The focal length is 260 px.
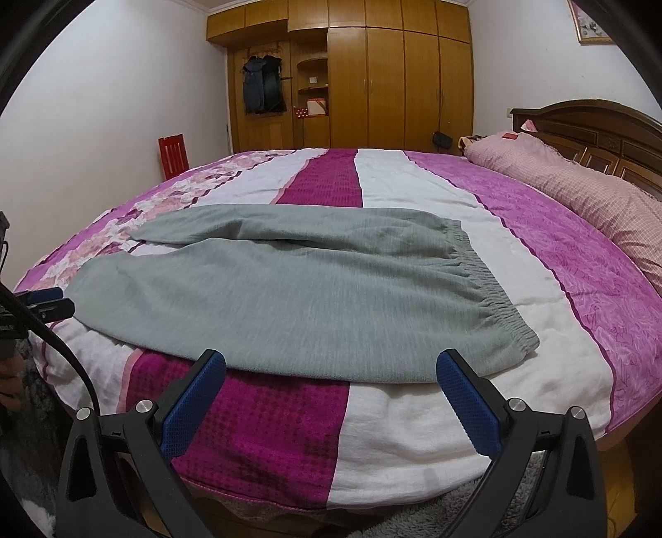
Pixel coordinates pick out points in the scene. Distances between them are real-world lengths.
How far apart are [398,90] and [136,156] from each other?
8.493 feet

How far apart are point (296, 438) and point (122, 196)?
216.4 cm

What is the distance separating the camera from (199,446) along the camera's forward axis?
0.409 feet

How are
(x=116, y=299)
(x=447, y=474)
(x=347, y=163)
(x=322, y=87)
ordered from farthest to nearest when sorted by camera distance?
(x=322, y=87) > (x=347, y=163) > (x=116, y=299) > (x=447, y=474)

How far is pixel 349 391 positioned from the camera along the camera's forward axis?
156 mm

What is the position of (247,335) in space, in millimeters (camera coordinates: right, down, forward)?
(-67, 46, 192)

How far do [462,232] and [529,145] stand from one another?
1267 mm

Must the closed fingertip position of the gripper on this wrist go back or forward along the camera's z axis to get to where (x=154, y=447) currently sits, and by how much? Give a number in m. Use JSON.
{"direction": "back", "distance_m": 0.087}

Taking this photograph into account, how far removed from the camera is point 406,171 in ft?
2.538

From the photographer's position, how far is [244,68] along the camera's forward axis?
236.1 centimetres

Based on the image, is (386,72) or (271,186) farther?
(386,72)

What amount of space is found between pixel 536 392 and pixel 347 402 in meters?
0.154

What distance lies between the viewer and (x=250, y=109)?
8.835 ft

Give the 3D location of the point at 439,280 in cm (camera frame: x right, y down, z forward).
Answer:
(10.9, 0.3, 24.3)

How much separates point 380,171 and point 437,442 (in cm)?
77.3

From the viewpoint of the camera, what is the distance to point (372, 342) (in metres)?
0.187

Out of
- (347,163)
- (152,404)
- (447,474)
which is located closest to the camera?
(152,404)

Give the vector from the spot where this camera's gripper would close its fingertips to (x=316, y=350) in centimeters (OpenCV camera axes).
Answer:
(-1.2, 1.6, 5.1)

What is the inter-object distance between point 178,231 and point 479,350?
459 mm

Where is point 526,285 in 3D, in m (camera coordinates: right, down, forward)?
(0.243, 0.010, 0.249)

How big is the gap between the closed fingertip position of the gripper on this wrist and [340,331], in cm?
6.8

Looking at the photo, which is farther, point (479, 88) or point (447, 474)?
point (479, 88)

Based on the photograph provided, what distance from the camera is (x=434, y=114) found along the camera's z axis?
86.14 inches

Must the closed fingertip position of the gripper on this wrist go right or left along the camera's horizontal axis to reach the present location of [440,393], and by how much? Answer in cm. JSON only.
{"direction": "right", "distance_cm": 7.6}

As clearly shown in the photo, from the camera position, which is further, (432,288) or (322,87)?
(322,87)

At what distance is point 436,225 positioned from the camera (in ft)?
1.139

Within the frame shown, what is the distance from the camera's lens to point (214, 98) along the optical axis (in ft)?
7.776
